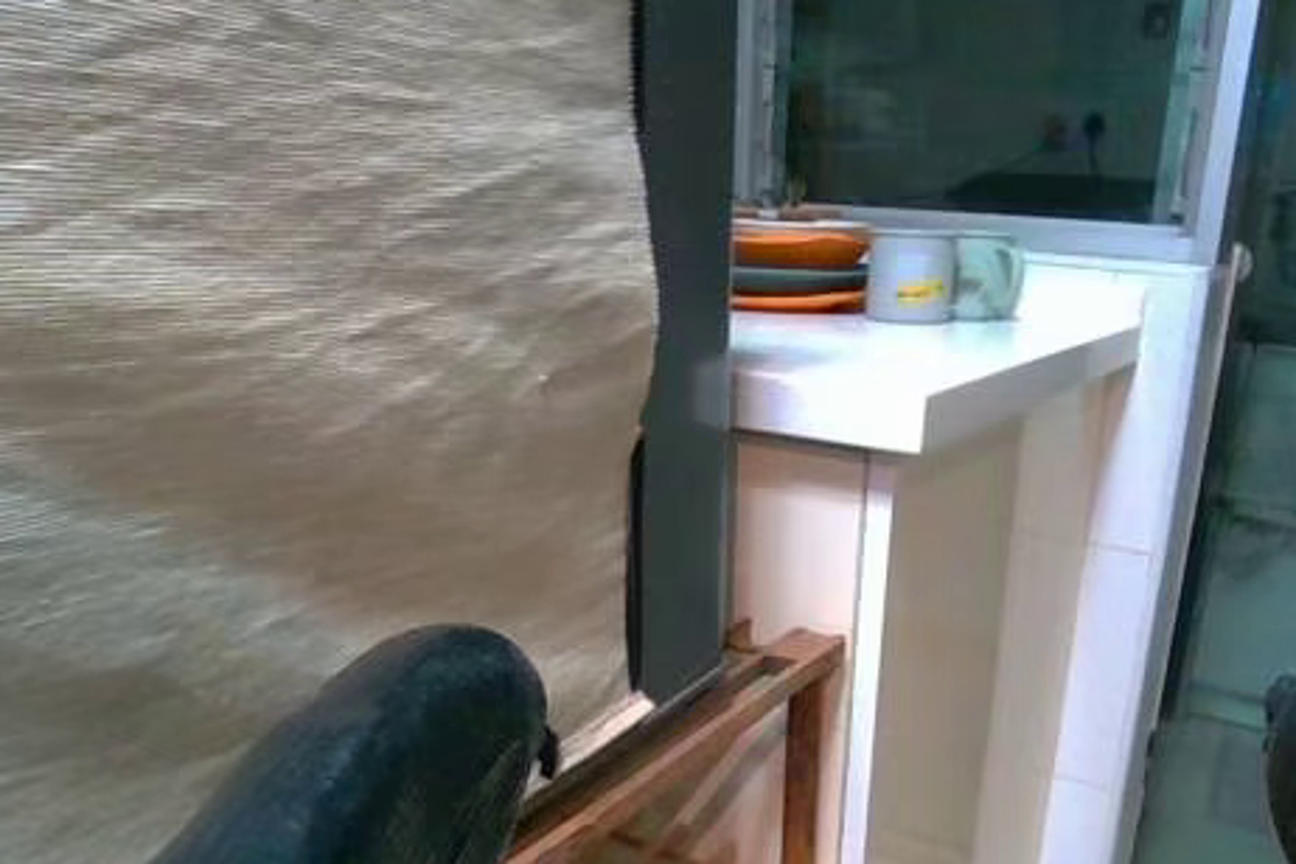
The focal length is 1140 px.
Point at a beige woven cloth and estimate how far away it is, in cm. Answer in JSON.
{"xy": [281, 251], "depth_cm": 33.1}
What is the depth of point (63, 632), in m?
0.301
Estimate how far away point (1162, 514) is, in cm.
112.8
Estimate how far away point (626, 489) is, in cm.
51.4
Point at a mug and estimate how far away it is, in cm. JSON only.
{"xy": [910, 290], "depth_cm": 99.0}
